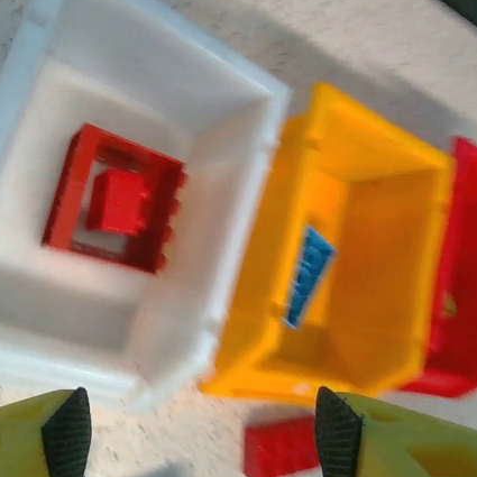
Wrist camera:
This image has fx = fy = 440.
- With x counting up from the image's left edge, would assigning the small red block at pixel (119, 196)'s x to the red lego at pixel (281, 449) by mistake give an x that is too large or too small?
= too small
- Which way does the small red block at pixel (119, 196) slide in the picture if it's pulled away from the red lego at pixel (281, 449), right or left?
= left
